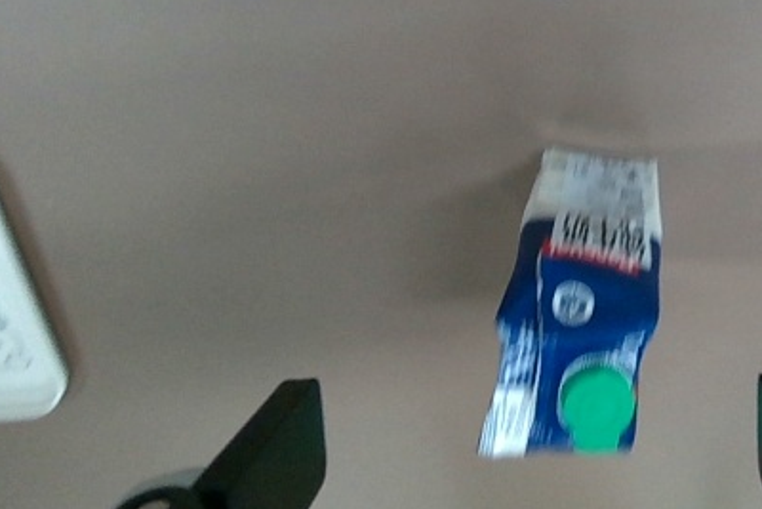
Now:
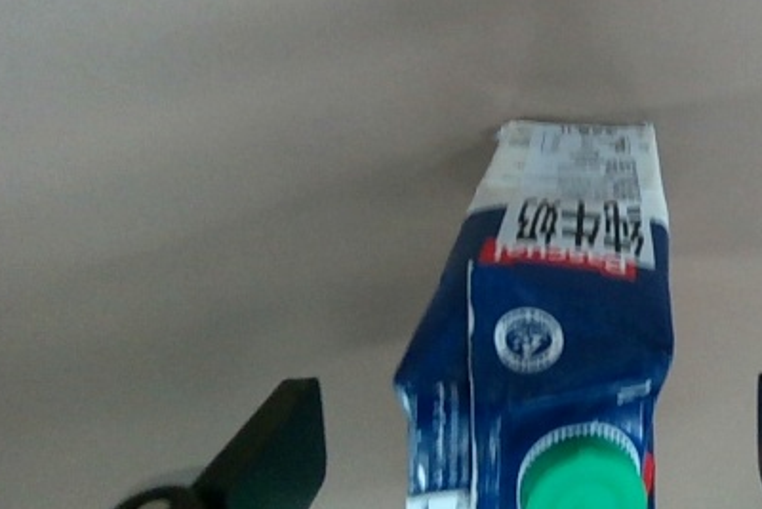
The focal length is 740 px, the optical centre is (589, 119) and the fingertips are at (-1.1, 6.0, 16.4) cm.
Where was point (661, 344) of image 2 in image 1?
[652, 312]
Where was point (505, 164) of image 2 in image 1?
[549, 184]
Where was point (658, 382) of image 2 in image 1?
[648, 334]
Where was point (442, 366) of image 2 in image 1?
[524, 312]
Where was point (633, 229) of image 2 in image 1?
[638, 242]
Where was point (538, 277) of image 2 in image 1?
[578, 267]
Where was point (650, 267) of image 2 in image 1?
[647, 269]
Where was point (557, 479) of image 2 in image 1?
[583, 388]
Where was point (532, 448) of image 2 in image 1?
[570, 369]
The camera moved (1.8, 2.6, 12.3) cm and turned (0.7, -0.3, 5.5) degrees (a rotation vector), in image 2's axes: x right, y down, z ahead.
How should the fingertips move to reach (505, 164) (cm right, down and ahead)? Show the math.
In image 1: (549, 184)
Lens distortion: small
Corrected for the turn = (549, 184) rotated by (-0.7, 0.3, -5.5) degrees = (560, 196)
Disparity in x = 560 − 505 = 55 px
Pixels from centre = 560 − 589 = -29 px
Depth = (focal length × move right − pixels from centre × move ahead) / disparity = (740 × 1.8 − (-29) × 12.3) / 55 = (1332 − (-356.7)) / 55 = 1688.7 / 55 = 30.7 cm
Right of the camera = (x − centre x) × depth / focal length = (505 − 589) × 30.7 / 740 = -3.5 cm
Down from the camera = (y − centre y) × depth / focal length = (164 − 119) × 30.7 / 740 = 1.9 cm
Offset = (right, down, depth) − fingertips = (-3.5, 1.9, 30.7) − (-1.1, 6.0, 16.4) = (-2.4, -4.1, 14.3) cm
Between the fingers? no
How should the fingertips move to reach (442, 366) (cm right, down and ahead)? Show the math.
In image 1: (524, 312)
Lens distortion: small
Corrected for the turn = (524, 312) rotated by (-0.7, 0.3, -5.5) degrees = (547, 327)
Disparity in x = 547 − 442 = 105 px
Pixels from centre = 547 − 589 = -42 px
Depth = (focal length × move right − pixels from centre × move ahead) / disparity = (740 × 1.8 − (-42) × 12.3) / 105 = (1332 − (-516.6)) / 105 = 1848.6 / 105 = 17.6 cm
Right of the camera = (x − centre x) × depth / focal length = (442 − 589) × 17.6 / 740 = -3.5 cm
Down from the camera = (y − centre y) × depth / focal length = (366 − 119) × 17.6 / 740 = 5.9 cm
Offset = (right, down, depth) − fingertips = (-3.5, 5.9, 17.6) − (-1.1, 6.0, 16.4) = (-2.4, -0.1, 1.2) cm
Between the fingers? maybe
